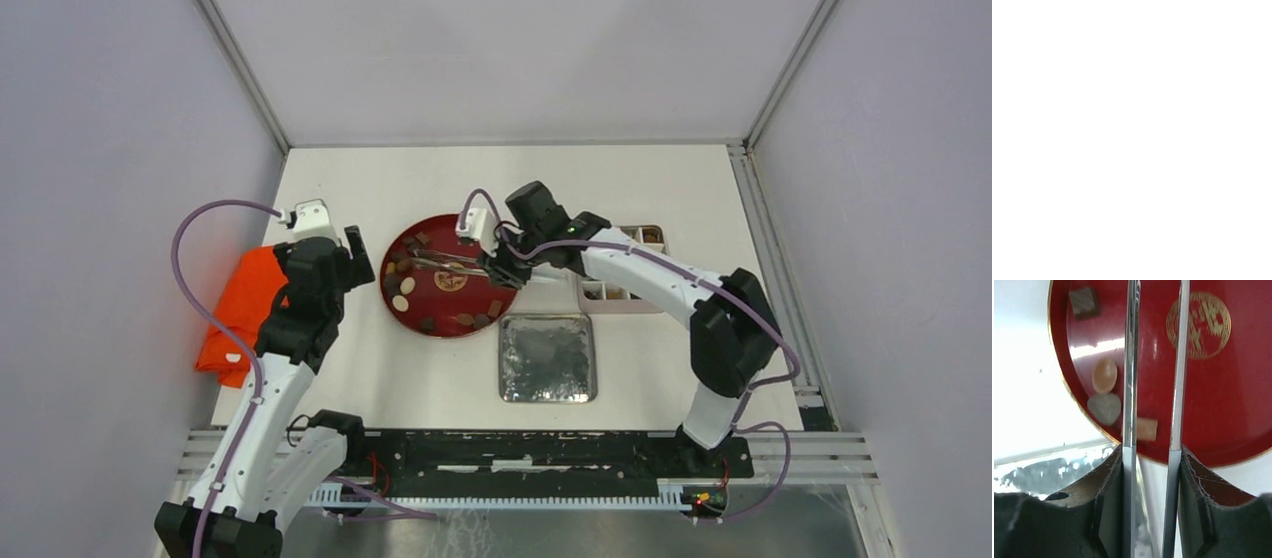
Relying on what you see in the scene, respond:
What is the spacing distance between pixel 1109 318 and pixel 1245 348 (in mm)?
149

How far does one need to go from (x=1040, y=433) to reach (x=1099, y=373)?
0.313ft

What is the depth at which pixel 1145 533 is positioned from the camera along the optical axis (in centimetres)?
28.2

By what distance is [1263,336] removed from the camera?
0.860ft

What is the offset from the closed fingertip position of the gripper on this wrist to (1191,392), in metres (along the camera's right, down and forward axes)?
(0.053, -0.046, 0.121)

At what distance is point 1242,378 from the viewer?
0.876ft

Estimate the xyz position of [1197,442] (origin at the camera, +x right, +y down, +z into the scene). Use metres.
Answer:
(0.072, 0.027, 0.275)

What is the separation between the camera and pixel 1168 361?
268mm

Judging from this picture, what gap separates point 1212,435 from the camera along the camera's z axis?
27.3cm

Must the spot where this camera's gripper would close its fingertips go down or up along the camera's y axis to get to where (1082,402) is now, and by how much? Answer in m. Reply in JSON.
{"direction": "up", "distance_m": 0.034}

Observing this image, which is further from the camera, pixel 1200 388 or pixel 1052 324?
pixel 1200 388

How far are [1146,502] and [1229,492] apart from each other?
0.714 feet

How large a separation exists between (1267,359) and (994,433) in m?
0.309

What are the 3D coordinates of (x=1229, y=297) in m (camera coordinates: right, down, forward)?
(0.103, -0.131, 0.260)

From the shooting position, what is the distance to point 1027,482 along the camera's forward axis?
11.19 inches

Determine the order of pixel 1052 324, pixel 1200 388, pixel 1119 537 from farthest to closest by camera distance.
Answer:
1. pixel 1200 388
2. pixel 1052 324
3. pixel 1119 537

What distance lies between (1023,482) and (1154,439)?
15.2cm

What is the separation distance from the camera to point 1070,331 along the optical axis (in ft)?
0.876

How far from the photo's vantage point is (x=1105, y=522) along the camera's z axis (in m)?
0.065

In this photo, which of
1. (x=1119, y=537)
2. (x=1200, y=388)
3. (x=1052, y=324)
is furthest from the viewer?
(x=1200, y=388)

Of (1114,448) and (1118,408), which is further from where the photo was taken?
(1114,448)

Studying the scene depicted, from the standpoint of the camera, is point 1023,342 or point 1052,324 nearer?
point 1052,324

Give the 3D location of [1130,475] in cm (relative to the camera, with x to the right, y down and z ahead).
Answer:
(-0.1, 2.6, 11.6)

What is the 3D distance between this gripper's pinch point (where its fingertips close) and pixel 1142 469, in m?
0.137

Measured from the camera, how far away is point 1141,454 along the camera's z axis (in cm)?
25.3

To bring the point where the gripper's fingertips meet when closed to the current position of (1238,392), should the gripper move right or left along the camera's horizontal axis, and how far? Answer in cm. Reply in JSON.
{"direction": "right", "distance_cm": 10.6}
